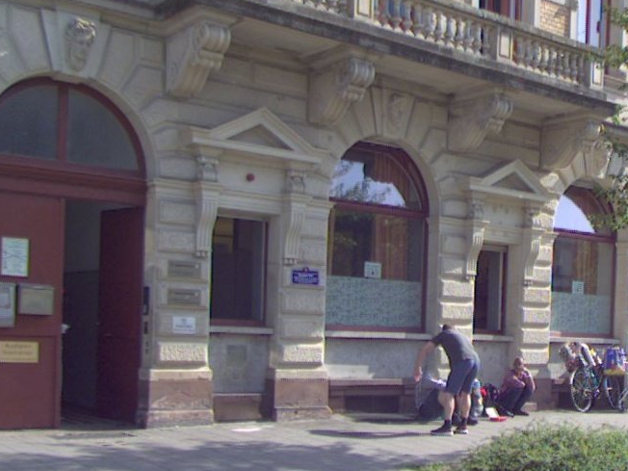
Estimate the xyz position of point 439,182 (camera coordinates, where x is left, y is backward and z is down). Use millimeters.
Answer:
(-1911, -14528, -768)

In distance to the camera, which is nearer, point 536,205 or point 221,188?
point 221,188

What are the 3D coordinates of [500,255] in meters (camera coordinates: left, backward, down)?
(-3.13, -15.88, 0.31)

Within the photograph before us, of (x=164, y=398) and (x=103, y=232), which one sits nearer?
(x=164, y=398)

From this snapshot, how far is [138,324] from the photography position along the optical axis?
12.3 meters

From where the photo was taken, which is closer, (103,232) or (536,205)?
(103,232)

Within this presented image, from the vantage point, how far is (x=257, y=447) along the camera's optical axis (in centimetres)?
1024

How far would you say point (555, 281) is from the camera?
18.7m

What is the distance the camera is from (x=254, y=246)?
13.6 m

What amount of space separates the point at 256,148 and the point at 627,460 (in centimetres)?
625

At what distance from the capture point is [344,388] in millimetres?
13604

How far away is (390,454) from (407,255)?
18.4ft

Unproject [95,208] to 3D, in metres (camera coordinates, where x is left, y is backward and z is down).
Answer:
(3.06, -14.29, -0.34)

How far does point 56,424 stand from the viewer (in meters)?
11.6

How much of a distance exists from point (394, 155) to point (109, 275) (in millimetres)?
4585

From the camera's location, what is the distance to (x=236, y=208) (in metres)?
12.8

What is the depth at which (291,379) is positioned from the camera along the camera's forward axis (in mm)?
12915

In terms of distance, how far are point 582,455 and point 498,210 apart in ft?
24.0

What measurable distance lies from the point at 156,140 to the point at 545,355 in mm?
7269

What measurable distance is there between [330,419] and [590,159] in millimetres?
6793

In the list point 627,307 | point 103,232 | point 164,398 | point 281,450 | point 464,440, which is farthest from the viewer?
point 627,307

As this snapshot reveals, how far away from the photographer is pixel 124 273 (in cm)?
1257

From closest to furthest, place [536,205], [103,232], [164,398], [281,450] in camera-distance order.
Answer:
[281,450]
[164,398]
[103,232]
[536,205]
